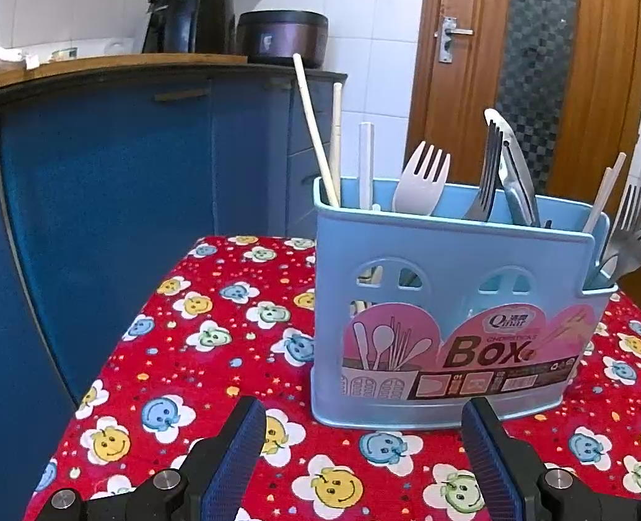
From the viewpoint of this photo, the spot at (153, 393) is 244 millimetres away.
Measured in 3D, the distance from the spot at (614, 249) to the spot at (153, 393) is 340 millimetres.
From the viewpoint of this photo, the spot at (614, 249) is 207 millimetres away.
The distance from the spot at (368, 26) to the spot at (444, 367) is 1419 millimetres.
